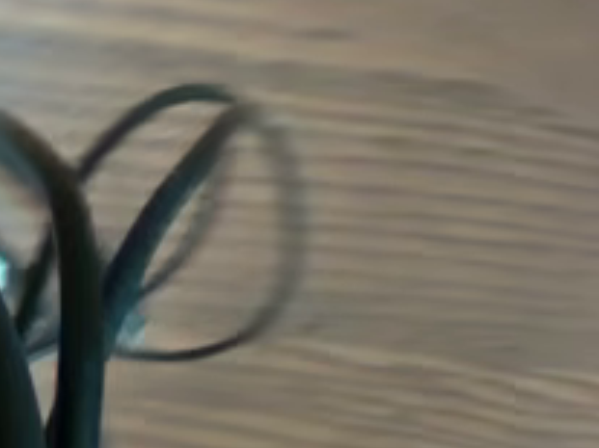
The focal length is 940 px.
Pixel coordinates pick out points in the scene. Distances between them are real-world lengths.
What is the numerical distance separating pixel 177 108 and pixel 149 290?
6.3cm

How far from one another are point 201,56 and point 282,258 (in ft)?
0.276

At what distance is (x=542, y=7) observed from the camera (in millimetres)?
462

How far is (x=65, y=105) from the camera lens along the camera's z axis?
296 mm

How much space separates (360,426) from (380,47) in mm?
155

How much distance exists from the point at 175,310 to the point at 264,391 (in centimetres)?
5.8

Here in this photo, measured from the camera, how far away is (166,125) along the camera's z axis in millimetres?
325

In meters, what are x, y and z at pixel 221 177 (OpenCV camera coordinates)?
(-0.029, -0.016, 0.345)

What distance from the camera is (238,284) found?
0.355 metres

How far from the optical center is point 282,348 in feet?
1.228

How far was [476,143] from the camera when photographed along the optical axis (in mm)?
441

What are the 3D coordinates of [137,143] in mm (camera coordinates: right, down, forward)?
(-54, -27, 317)

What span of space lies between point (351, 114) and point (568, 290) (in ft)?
0.580

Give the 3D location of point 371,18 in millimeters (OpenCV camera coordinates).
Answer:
(25, -78, 389)

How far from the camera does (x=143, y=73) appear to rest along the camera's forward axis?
1.039ft

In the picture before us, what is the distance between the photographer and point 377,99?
1.299ft

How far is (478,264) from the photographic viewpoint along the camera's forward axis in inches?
17.82
